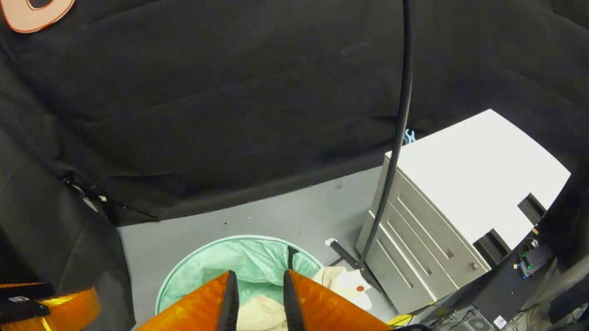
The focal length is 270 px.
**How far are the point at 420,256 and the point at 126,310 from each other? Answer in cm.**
The point at 420,256 and the point at 126,310 sit about 117.0 centimeters from each other.

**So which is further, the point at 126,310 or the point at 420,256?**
Given the point at 126,310 and the point at 420,256, the farther one from the lens is the point at 126,310.

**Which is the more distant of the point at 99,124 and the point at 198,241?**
Between the point at 198,241 and the point at 99,124, the one that lies farther from the camera is the point at 198,241.

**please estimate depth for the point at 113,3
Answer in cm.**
Relative to the camera, the point at 113,3 sits at a depth of 47.2 centimeters.

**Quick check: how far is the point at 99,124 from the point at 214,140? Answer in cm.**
The direct distance between the point at 99,124 and the point at 214,140 works out to 44.0 centimeters.

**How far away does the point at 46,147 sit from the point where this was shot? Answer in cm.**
The point at 46,147 is at a depth of 67.3 centimeters.

